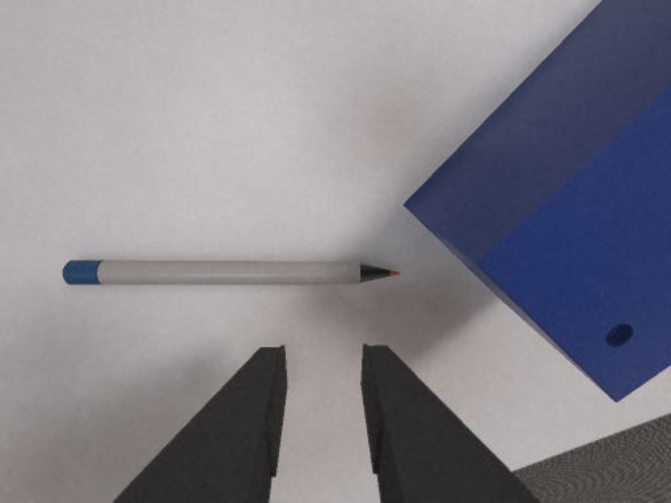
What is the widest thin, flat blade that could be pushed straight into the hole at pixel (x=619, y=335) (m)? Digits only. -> 0.007
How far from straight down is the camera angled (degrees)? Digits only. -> 21
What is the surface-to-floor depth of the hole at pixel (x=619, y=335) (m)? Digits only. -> 0.004
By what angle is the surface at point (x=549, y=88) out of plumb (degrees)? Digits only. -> 0
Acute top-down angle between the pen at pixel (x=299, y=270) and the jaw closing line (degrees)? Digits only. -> 2
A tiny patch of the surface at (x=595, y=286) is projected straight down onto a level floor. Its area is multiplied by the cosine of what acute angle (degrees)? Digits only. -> 0
